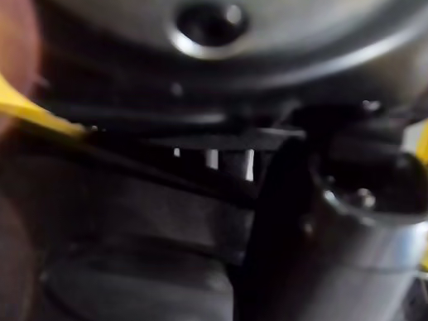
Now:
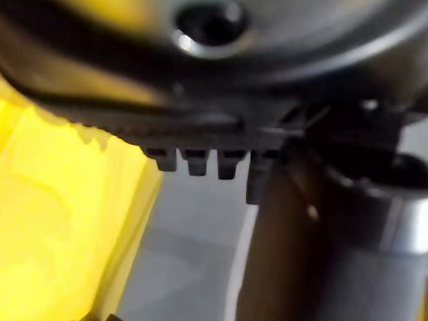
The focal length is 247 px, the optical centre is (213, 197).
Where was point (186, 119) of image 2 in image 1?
on the gripper
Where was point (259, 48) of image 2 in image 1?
moved
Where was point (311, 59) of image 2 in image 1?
moved
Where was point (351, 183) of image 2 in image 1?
on the gripper
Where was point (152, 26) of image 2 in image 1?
moved
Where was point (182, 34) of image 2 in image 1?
moved
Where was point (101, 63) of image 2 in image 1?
on the gripper
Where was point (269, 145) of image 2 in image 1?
on the gripper
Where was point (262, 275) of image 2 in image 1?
on the gripper
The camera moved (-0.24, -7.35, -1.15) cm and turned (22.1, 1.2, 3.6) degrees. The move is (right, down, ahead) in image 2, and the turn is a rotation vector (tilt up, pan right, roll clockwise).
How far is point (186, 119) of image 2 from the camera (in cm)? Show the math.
Match in image 1: it moves with the camera, so can't triangulate
Estimated depth ≈ 5.6 cm
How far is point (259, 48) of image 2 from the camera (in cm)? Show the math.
Match in image 1: it moved, so can't triangulate
Estimated depth ≈ 4.5 cm
